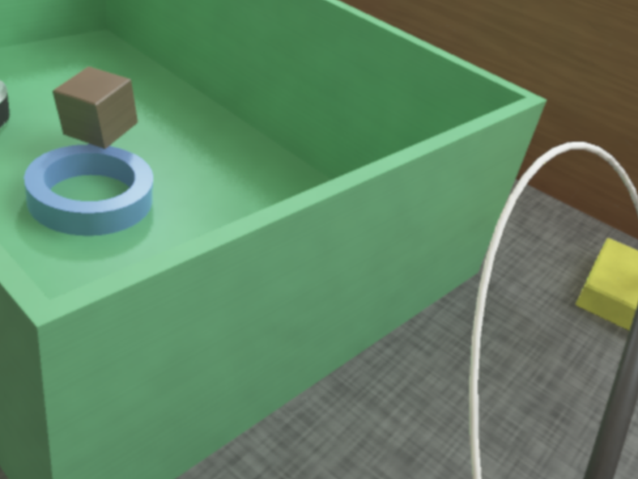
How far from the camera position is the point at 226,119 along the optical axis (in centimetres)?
75.5

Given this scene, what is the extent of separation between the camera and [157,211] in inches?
23.80

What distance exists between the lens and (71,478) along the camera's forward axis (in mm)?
332

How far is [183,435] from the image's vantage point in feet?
1.277

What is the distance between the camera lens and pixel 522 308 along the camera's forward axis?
1.932ft

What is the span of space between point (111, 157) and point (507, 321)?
0.374m

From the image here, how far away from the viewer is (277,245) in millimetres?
354

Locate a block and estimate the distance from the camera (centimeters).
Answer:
(96, 106), 58.9 centimeters

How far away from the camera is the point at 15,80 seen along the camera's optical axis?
0.747m

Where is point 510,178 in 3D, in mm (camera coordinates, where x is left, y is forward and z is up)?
(-151, 550, 48)

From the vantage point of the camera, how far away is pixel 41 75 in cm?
76.6

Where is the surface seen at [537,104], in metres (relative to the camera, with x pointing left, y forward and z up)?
(-0.160, 0.507, 0.100)
